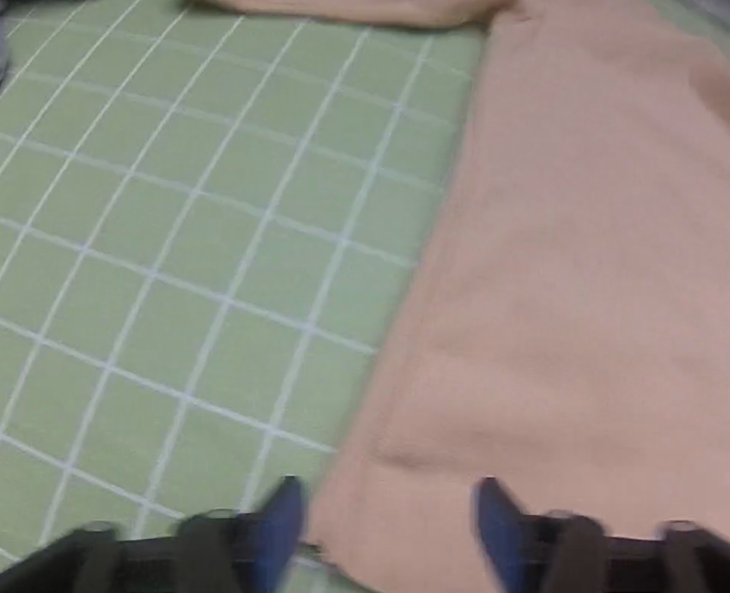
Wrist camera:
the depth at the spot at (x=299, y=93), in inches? About 12 inches.
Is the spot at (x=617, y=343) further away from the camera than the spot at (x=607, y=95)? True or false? False.
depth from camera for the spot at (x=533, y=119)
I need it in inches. About 12 inches.
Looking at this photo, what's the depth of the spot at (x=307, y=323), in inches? About 10 inches.
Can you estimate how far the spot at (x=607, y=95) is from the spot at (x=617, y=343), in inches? About 7 inches.
